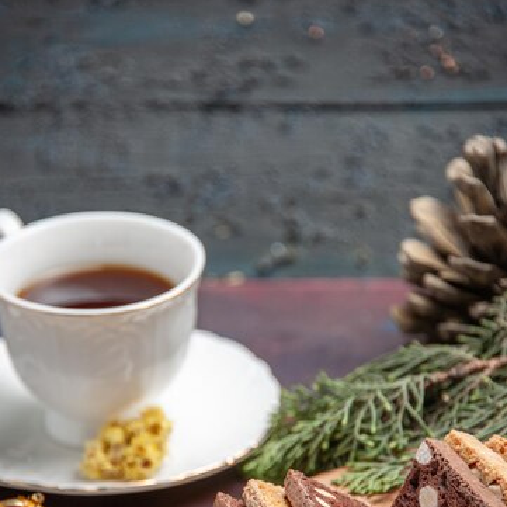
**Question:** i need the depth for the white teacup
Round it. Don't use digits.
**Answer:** Twenty-nine inches.

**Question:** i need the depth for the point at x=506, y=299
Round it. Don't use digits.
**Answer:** Thirty-one inches.

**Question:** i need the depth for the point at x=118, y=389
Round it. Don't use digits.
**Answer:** Thirty inches.

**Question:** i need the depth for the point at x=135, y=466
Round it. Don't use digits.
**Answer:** Twenty-nine inches.

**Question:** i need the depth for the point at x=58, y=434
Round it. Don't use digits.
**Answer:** Thirty-one inches.

